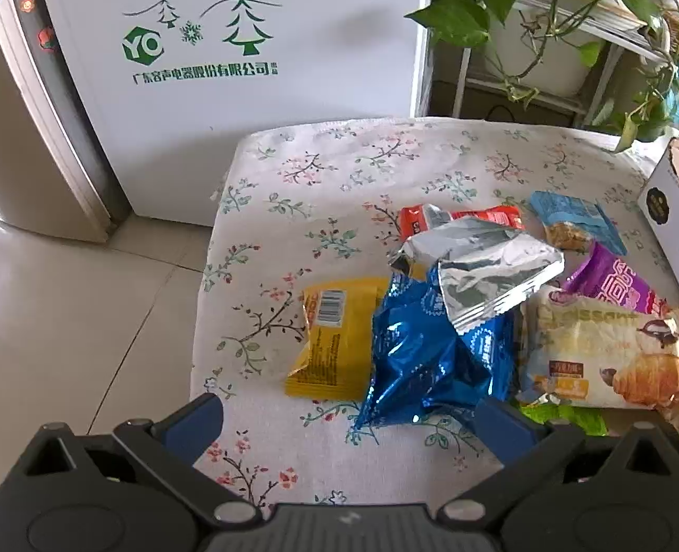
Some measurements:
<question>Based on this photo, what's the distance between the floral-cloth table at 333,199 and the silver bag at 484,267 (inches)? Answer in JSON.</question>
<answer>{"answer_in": 6.6}</answer>
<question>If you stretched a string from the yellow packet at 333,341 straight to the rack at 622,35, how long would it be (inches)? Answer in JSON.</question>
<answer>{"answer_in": 16.9}</answer>
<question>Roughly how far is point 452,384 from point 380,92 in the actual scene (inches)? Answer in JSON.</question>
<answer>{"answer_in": 12.6}</answer>
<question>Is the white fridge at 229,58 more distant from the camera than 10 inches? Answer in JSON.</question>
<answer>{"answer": true}</answer>
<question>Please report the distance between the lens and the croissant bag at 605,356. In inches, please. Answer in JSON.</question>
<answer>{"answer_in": 6.5}</answer>
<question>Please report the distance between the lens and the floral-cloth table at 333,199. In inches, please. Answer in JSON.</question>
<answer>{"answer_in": 12.5}</answer>
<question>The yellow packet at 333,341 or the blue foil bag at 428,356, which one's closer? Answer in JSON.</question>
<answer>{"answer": "blue foil bag"}</answer>
